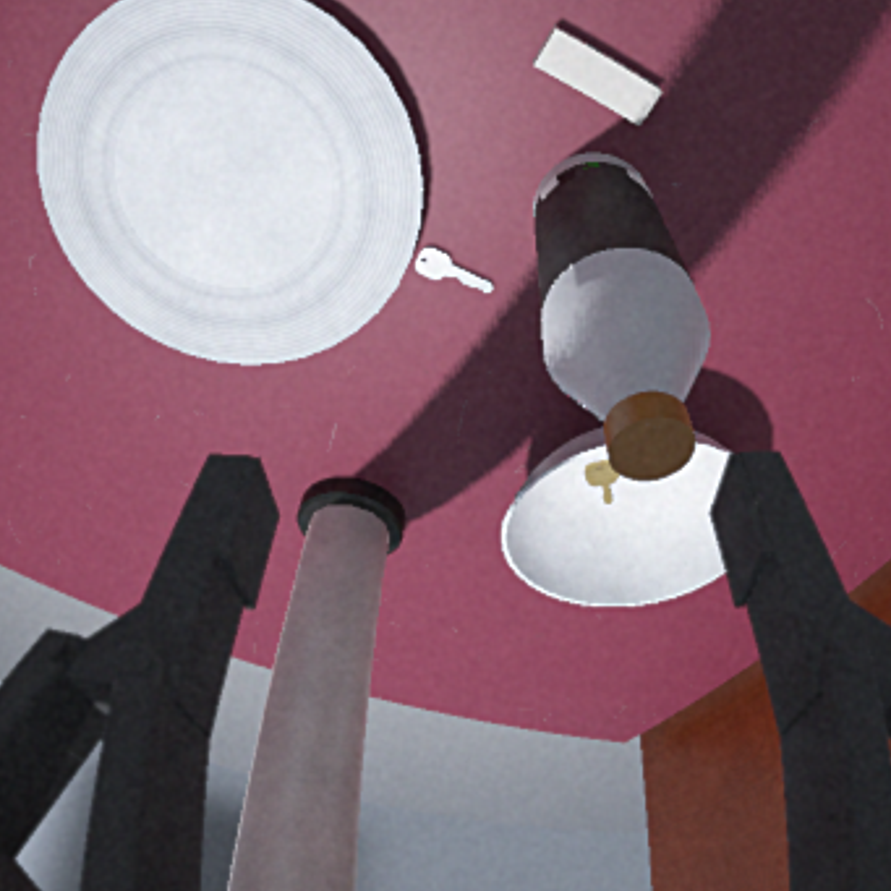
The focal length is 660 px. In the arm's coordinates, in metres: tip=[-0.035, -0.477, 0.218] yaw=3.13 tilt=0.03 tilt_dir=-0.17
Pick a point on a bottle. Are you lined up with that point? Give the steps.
Bottle: pixel (617, 312)
Going straight down, the gripper lands at: (504, 95)
Gap right in the image ≈ 0.041 m
Gap up in the image ≈ -0.042 m
Image right, in the arm's axes = (cos(yaw), sin(yaw)) = (cos(3.13), sin(3.13)) = (-1.000, 0.012)
Image up, in the arm's axes = (-sin(yaw), cos(yaw)) = (-0.012, -1.000)
Move = gap right · image right + gap up · image up = 0.041 · (-1.000, 0.012) + (-0.042) · (-0.012, -1.000) = (-0.040, 0.042) m
Target = tip + move = (-0.035, -0.477) + (-0.040, 0.042) = (-0.075, -0.435) m
Distance to move = √((-0.040)² + 0.042²) = 0.058 m
Lined up (within 0.02 m)? 0.058 ≥ 0.02, so no
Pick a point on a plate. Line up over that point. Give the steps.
Plate: pixel (231, 171)
Going straight down, the gripper lands at: (504, 95)
Gap right in the image ≈ -0.158 m
Gap up in the image ≈ -0.035 m
Image right, in the arm's axes = (cos(yaw), sin(yaw)) = (cos(3.13), sin(3.13)) = (-1.000, 0.012)
Image up, in the arm's axes = (-sin(yaw), cos(yaw)) = (-0.012, -1.000)
Move = gap right · image right + gap up · image up = -0.158 · (-1.000, 0.012) + (-0.035) · (-0.012, -1.000) = (0.158, 0.033) m
Target = tip + move = (-0.035, -0.477) + (0.158, 0.033) = (0.123, -0.444) m
Distance to move = √(0.158² + 0.033²) = 0.161 m
Already lined up (within 0.02 m)? 0.161 ≥ 0.02, so no
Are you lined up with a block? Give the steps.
Block: pixel (597, 74)
Going straight down, the gripper lands at: (504, 95)
Gap right in the image ≈ 0.047 m
Gap up in the image ≈ 0.016 m
Image right, in the arm's axes = (cos(yaw), sin(yaw)) = (cos(3.13), sin(3.13)) = (-1.000, 0.012)
Image up, in the arm's axes = (-sin(yaw), cos(yaw)) = (-0.012, -1.000)
Move = gap right · image right + gap up · image up = 0.047 · (-1.000, 0.012) + 0.016 · (-0.012, -1.000) = (-0.047, -0.015) m
Target = tip + move = (-0.035, -0.477) + (-0.047, -0.015) = (-0.082, -0.492) m
Distance to move = √((-0.047)² + (-0.015)²) = 0.049 m
Lined up (within 0.02 m)? 0.049 ≥ 0.02, so no
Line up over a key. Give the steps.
Key: pixel (442, 265)
Going straight down, the gripper lands at: (504, 95)
Gap right in the image ≈ -0.037 m
Gap up in the image ≈ -0.102 m
Image right, in the arm's axes = (cos(yaw), sin(yaw)) = (cos(3.13), sin(3.13)) = (-1.000, 0.012)
Image up, in the arm's axes = (-sin(yaw), cos(yaw)) = (-0.012, -1.000)
Move = gap right · image right + gap up · image up = -0.037 · (-1.000, 0.012) + (-0.102) · (-0.012, -1.000) = (0.038, 0.102) m
Target = tip + move = (-0.035, -0.477) + (0.038, 0.102) = (0.003, -0.375) m
Distance to move = √(0.038² + 0.102²) = 0.109 m
Already lined up (within 0.02 m)? 0.109 ≥ 0.02, so no
